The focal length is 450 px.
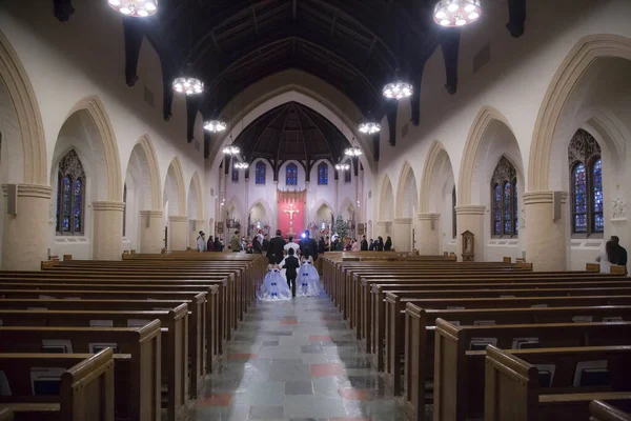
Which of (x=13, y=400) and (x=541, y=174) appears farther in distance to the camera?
(x=541, y=174)

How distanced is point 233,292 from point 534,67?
6667 mm

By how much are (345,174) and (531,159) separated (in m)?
24.4

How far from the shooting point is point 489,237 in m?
15.5

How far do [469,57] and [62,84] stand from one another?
9154 millimetres

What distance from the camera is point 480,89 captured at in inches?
411

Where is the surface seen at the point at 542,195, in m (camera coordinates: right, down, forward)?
(4.18, -0.28, 8.23)

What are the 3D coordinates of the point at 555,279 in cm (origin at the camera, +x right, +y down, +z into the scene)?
(321, 92, 596)

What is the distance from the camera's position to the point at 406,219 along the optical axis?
18188 millimetres

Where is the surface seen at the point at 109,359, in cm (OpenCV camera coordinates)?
(-98, 71, 213)

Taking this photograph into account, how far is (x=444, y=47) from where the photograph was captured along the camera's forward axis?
11930mm

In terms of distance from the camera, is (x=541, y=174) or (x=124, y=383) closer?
(x=124, y=383)

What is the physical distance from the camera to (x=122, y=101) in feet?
37.0

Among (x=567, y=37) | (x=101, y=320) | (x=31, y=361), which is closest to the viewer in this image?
(x=31, y=361)

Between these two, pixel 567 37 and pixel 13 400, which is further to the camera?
pixel 567 37

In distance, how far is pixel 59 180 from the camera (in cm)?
1295

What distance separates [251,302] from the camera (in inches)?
394

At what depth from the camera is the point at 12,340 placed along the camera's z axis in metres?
2.55

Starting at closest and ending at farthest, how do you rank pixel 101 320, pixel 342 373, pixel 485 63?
1. pixel 101 320
2. pixel 342 373
3. pixel 485 63

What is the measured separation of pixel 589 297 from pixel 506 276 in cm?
230

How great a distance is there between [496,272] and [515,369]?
557 centimetres

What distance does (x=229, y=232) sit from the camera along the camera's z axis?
31.0 metres

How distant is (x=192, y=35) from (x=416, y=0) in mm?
6947
